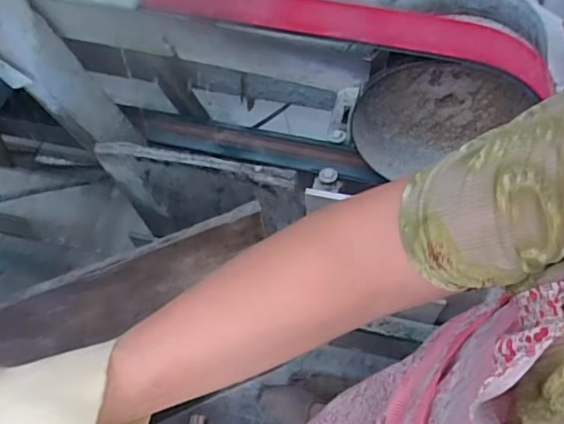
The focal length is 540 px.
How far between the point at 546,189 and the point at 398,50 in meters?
0.469

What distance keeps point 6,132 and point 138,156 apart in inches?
34.16

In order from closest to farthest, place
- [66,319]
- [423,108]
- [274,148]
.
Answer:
[66,319]
[423,108]
[274,148]

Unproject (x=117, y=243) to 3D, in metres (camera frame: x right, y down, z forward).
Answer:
(-0.399, 0.076, 1.350)

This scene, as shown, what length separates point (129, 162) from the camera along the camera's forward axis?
2.639 feet

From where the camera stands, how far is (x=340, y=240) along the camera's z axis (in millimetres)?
303

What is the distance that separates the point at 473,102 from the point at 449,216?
23.29 inches

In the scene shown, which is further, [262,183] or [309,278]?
[262,183]

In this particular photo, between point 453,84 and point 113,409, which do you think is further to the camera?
point 453,84

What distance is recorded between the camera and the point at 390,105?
834 mm

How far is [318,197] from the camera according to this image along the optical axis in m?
0.769

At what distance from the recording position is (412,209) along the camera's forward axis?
275 millimetres

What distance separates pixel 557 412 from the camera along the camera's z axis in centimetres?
25.6

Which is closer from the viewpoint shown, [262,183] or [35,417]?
[35,417]

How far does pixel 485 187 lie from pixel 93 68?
3.315 ft

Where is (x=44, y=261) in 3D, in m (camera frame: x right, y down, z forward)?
(-0.516, 0.107, 1.215)

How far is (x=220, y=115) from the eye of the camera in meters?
1.647

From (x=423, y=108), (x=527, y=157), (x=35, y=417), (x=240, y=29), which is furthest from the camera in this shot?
(x=423, y=108)

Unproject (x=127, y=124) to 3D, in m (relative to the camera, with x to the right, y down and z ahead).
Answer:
(-0.237, -0.135, 0.849)

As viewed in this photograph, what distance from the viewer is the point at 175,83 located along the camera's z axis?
1.015 metres

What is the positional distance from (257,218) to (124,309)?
22.6 centimetres

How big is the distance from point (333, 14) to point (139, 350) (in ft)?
1.708

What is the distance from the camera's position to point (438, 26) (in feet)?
2.169
